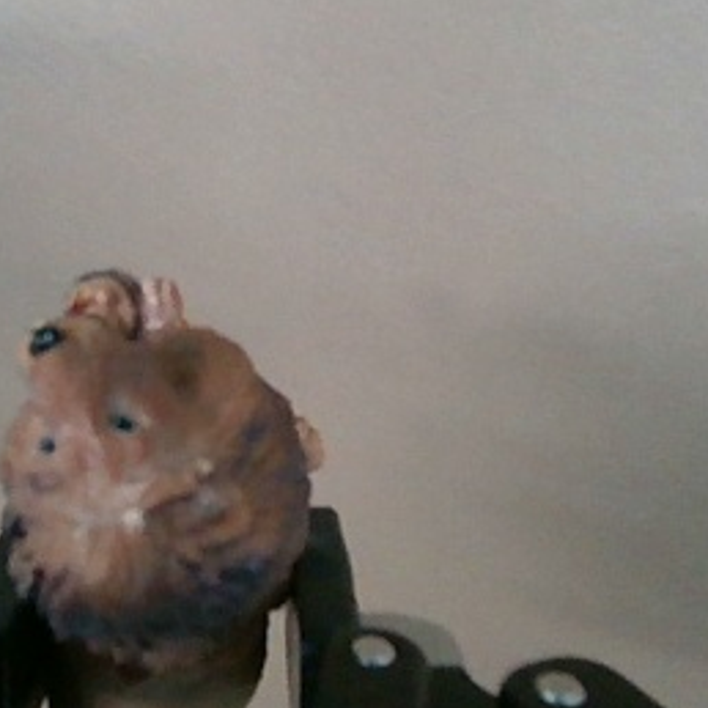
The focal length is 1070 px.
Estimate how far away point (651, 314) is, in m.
0.290
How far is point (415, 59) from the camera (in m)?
0.294
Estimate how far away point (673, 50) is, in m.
0.280
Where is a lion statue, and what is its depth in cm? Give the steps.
Position in the image: (155, 503)
Edges: (10, 548), (277, 599)
Apparent span = sqrt((277 - 10)^2 + (599 - 548)^2) = 272 px
True span: about 2.9 cm
Depth = focal length * true span / apparent span = 1070 * 2.9 / 272 = 11.4 cm
